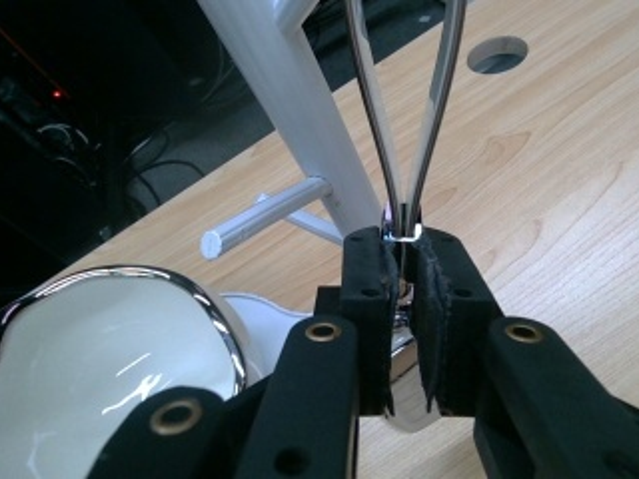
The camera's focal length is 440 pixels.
Input: Is the camera closer to pixel (184, 382) than to pixel (300, 34)?
a) No b) Yes
Output: a) No
Input: Is pixel (542, 340) farther from the camera than the white stand @ (282, 90)?
a) No b) Yes
Output: a) No
Input: Depth of pixel (76, 48) from the viewer?
a) 0.439 metres b) 0.241 metres c) 0.796 metres d) 1.446 metres
Output: d) 1.446 metres
Input: Can you tell how far pixel (306, 192) is from the camera?
a) 0.138 metres b) 0.570 metres c) 0.356 metres d) 0.222 metres
Output: a) 0.138 metres
Input: how far away is the white stand @ (282, 90) from pixel (76, 48)
a) 2.774 metres b) 4.714 metres c) 1.633 metres
Output: c) 1.633 metres
Input: Work out how far pixel (184, 382) is from pixel (36, 438).
a) 0.045 metres b) 0.071 metres c) 0.113 metres
Output: b) 0.071 metres
